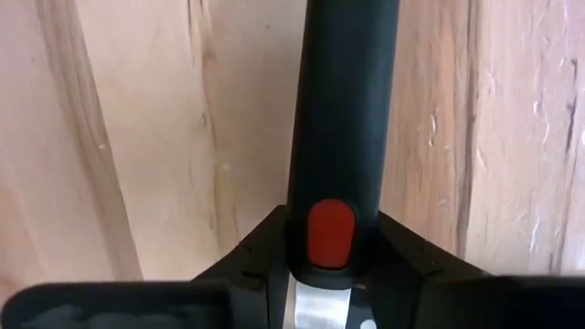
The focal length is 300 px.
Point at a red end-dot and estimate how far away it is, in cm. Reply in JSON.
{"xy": [328, 229], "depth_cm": 7.5}
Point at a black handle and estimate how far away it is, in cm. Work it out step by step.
Location: (340, 129)
Endpoints: (294, 138), (385, 146)
Span in the image = √((385 - 294)² + (146 - 138)²) = 91 px
Real span ≈ 2.3 cm
Depth = focal length · real span / span in the image = 300 · 2.3 / 91 = 7.6 cm
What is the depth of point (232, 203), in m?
0.121
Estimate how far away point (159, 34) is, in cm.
10.4
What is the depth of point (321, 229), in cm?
7.6
